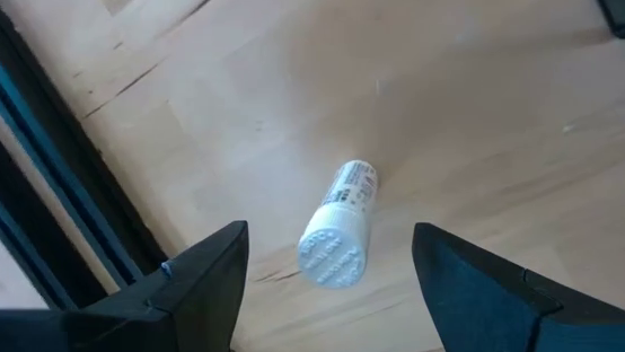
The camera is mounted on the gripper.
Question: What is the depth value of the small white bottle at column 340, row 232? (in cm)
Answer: That's 9.8 centimeters.

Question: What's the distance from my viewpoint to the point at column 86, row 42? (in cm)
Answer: The point at column 86, row 42 sits about 17.2 centimeters away.

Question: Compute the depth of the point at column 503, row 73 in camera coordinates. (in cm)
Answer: Looks like 14.3 centimeters.

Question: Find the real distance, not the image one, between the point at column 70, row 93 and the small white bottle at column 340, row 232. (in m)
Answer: 0.166 meters or so.

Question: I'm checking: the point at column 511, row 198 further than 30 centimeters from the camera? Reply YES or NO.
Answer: NO

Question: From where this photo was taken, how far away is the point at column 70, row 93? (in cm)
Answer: That's 18.2 centimeters.

